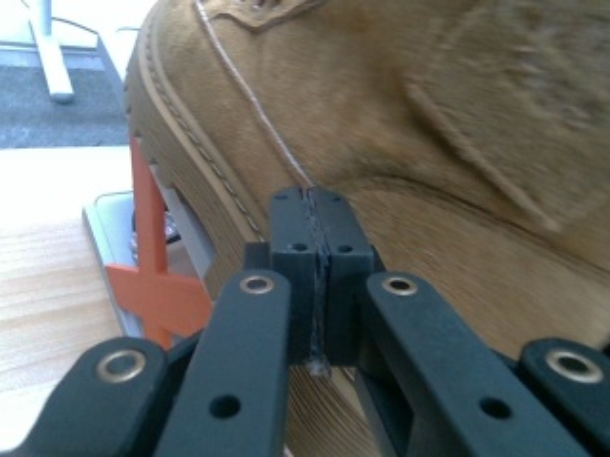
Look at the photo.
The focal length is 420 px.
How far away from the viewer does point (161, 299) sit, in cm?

23.1

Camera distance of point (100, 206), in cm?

35.1

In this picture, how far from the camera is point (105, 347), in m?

0.062

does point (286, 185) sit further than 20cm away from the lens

No

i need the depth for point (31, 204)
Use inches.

13.2

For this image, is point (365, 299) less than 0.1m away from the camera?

Yes

